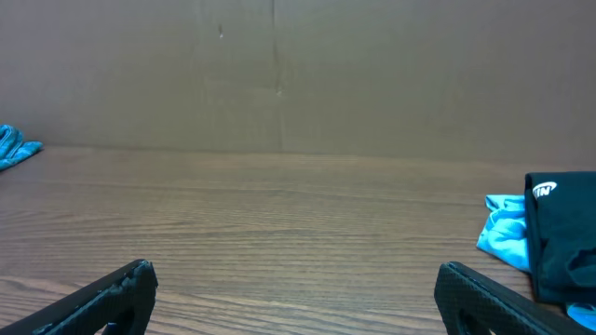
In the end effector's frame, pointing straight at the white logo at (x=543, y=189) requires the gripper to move down.
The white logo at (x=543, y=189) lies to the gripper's right.
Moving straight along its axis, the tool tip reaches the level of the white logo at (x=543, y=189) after 0.239 metres.
